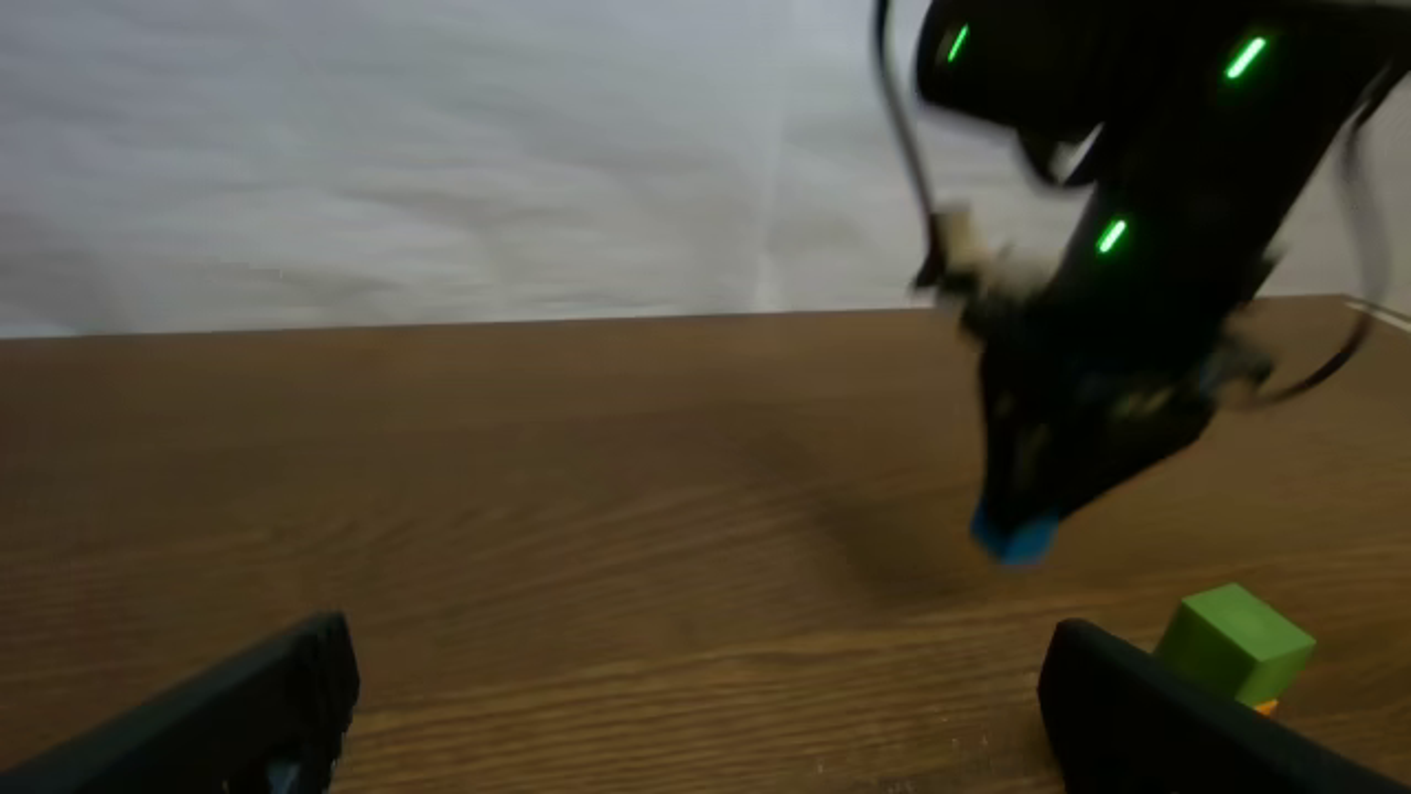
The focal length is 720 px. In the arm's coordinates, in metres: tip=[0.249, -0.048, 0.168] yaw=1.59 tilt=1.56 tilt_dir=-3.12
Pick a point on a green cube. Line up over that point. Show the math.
Green cube: at (1231, 642)
Where the gripper would land: below the picture
Error right in the picture ≈ 0.167 m
Error up in the picture ≈ 0.100 m
Picture right, in the arm's axes = (cos(yaw), sin(yaw)) = (cos(1.59), sin(1.59)) = (-0.019, 1.000)
Picture up, in the arm's axes = (-sin(yaw), cos(yaw)) = (-1.000, -0.019)
Move = error right × picture right + error up × picture up = 0.167 × (-0.019, 1.000) + 0.100 × (-1.000, -0.019) = (-0.103, 0.165) m
New position = tip + move = (0.249, -0.048) + (-0.103, 0.165) = (0.146, 0.117) m
Distance to move = √((-0.103)² + 0.165²) = 0.195 m
Lined up before moving (within 0.02 m)? 0.195 ≥ 0.02, so no
